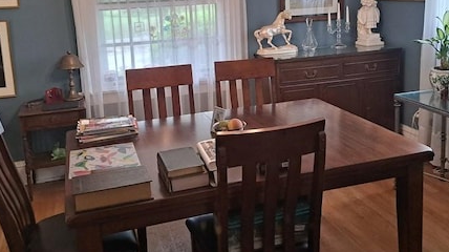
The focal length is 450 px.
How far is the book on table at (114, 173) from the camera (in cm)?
151.6
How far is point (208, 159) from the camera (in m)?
1.717
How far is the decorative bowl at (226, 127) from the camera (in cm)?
205.4
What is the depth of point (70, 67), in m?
3.372
